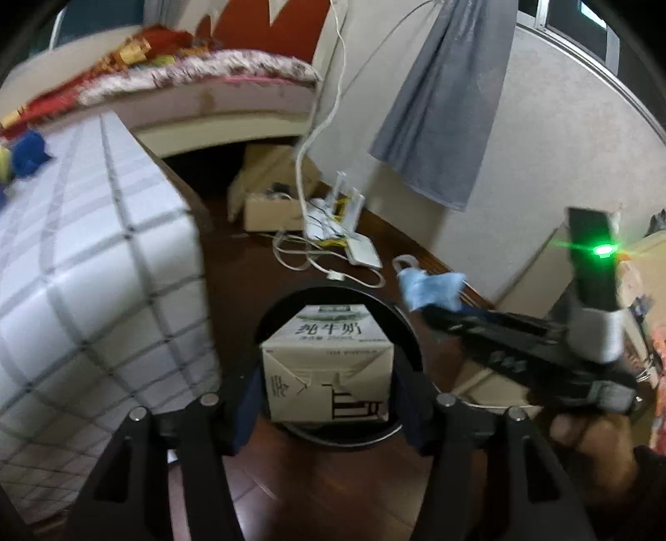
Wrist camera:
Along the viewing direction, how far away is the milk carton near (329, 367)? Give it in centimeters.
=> 9.1
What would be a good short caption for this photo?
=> Gripper holding a carton in a bedroom
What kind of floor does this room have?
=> The room has a dark reddish-brown floor with a glossy surface.
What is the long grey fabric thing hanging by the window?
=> Curtain
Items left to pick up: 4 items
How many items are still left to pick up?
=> There are 4 items left to pick up.
